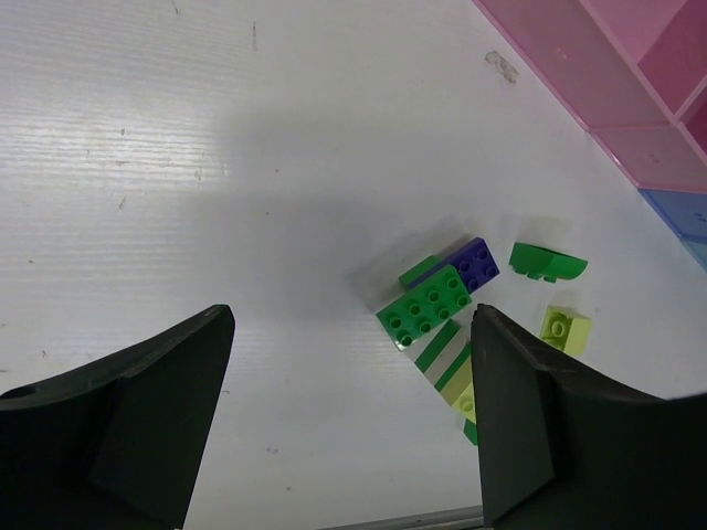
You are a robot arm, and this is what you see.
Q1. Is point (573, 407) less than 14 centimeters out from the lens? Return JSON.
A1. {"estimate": true}

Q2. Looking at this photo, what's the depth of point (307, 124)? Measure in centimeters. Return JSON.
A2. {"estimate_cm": 28.7}

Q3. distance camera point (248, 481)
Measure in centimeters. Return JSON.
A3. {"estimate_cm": 34.0}

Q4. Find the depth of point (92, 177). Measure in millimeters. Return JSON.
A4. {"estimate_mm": 262}

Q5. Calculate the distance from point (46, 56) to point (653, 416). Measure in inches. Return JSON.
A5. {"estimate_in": 12.4}

